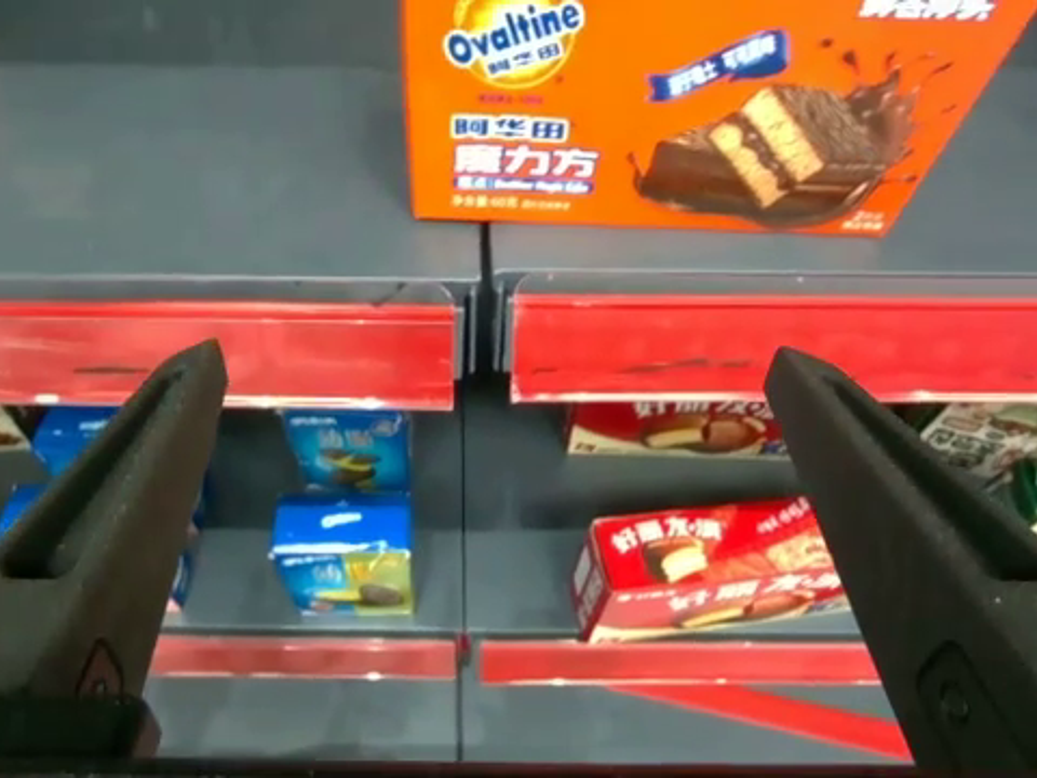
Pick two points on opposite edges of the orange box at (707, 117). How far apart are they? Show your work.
Physical span ≈ 18.5 cm
Endpoints: (409, 117), (962, 117)
Span in pixels = 962 - 409 = 553 px
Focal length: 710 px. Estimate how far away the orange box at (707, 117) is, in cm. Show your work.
Depth = focal length · physical span / span in pixels = 710 · 18.5 / 553 = 23.8 cm
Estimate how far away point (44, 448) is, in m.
0.54
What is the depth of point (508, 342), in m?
0.27
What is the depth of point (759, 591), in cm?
53.1
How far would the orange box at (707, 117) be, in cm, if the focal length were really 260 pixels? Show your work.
Depth = focal length · physical span / span in pixels = 260 · 18.5 / 553 = 8.7 cm
